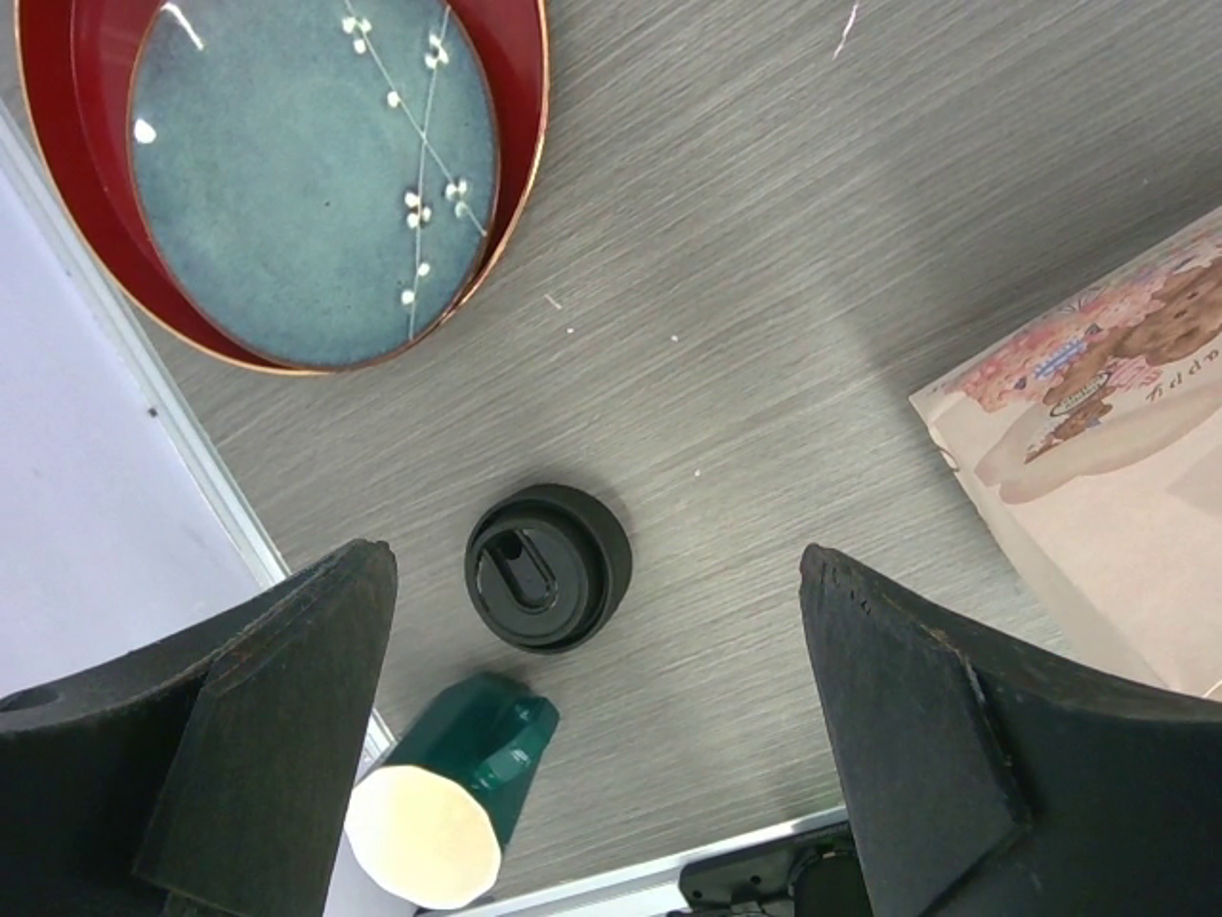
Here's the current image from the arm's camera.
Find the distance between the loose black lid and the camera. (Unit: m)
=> About 0.391 m.
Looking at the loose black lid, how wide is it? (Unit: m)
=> Something like 0.091 m.
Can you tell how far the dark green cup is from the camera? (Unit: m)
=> The camera is 0.355 m from the dark green cup.
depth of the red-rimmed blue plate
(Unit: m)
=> It's about 0.396 m away.
